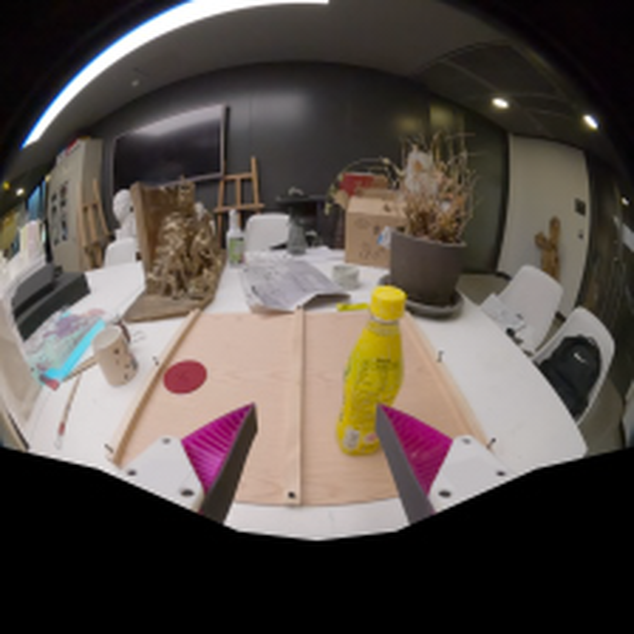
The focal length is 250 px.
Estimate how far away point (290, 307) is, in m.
0.63
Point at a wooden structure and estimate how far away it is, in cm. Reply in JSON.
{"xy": [239, 182], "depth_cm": 215.7}
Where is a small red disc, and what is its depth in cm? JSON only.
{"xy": [185, 377], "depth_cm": 40.4}
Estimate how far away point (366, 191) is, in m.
1.01
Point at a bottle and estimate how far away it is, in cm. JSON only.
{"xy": [372, 377], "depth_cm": 22.2}
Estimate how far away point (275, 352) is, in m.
0.49
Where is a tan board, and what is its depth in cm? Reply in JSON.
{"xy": [256, 360], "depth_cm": 46.6}
